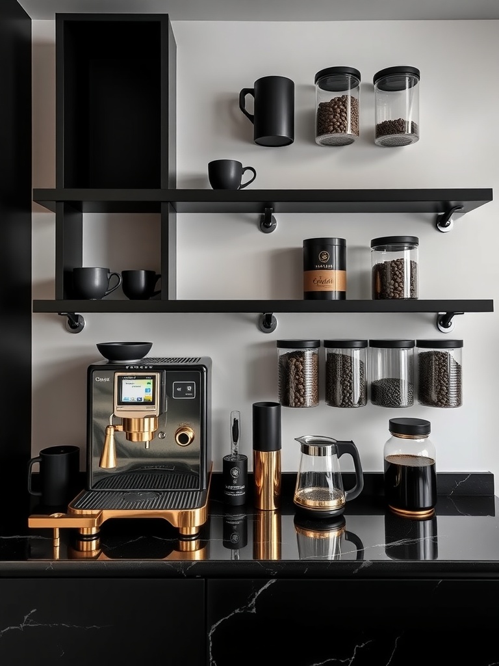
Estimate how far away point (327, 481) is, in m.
1.45
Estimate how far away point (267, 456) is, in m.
1.50
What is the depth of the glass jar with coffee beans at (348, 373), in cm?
156.4
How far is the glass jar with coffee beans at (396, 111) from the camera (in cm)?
157.4
